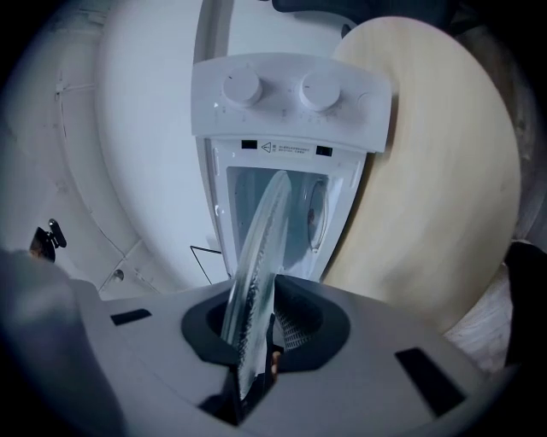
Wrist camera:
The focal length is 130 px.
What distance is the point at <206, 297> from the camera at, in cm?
About 6.4 cm from the camera.

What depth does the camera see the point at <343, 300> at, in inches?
Around 2.6 in.

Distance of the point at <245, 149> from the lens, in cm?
16.9 cm.

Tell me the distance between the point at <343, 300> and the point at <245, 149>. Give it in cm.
I get 19.6 cm.

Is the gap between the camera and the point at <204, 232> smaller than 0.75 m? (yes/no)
no

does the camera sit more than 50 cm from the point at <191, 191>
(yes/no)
yes

